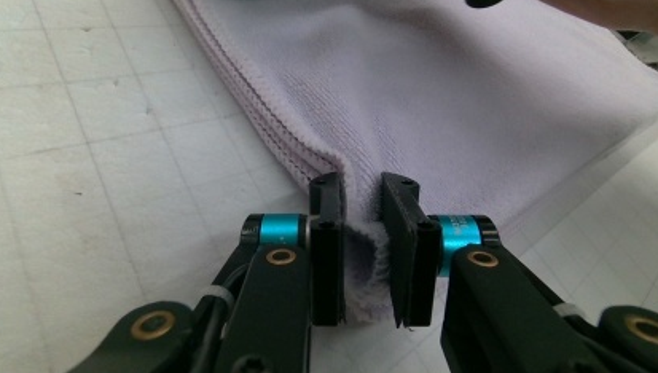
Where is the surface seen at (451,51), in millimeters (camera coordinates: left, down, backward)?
(-69, -75, -193)

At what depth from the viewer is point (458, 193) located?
0.431 ft

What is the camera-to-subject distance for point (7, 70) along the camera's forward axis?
101 mm

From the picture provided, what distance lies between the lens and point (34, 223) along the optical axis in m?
0.083

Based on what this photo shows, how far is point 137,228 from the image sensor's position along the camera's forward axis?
0.092 metres

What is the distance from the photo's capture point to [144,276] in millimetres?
87

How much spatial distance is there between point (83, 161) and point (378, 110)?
10.2 centimetres

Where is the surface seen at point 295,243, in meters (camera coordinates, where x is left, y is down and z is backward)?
(0.007, 0.013, -0.077)

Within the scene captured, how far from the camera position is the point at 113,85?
111 mm

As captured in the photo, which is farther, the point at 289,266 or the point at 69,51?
the point at 69,51

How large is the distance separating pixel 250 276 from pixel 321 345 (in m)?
0.043

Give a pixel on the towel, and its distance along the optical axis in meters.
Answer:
(437, 98), 0.168 meters

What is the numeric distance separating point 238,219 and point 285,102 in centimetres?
3.8

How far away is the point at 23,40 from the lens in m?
0.107

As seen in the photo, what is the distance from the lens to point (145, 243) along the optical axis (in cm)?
9.1

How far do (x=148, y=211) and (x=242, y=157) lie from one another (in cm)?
3.4

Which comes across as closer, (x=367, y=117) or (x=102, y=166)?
(x=102, y=166)

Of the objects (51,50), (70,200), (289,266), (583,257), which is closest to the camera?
(289,266)
